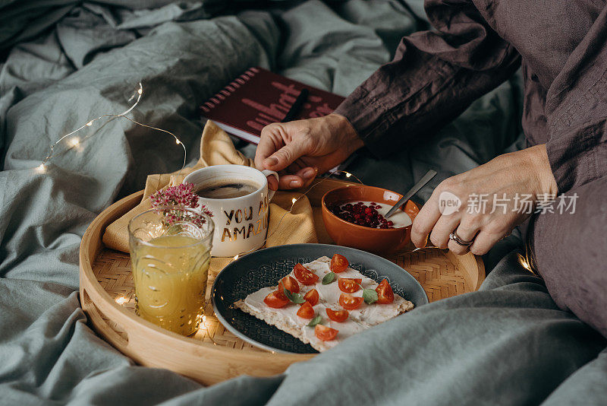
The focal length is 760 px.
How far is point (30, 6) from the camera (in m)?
1.15
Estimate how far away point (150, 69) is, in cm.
103.9
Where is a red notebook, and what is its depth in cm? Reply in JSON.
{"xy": [262, 103], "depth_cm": 110.7}
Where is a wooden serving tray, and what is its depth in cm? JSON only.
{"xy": [213, 337], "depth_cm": 69.3}
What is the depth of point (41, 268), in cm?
79.3
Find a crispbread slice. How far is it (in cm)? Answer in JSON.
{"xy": [324, 303], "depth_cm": 71.1}
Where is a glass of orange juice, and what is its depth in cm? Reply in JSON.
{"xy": [171, 265], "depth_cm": 64.5}
